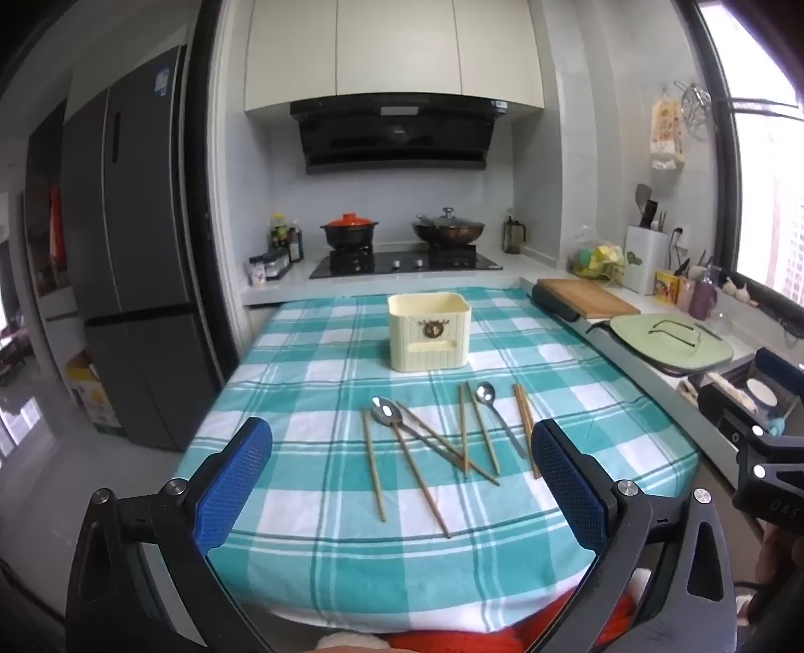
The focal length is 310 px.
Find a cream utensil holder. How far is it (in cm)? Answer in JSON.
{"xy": [428, 325], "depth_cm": 58.5}
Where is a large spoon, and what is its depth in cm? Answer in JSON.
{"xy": [484, 393], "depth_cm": 52.5}
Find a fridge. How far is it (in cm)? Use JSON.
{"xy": [140, 307], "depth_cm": 92.3}
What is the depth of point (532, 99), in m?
0.953
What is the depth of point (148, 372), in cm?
103.9
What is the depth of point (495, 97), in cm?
95.4
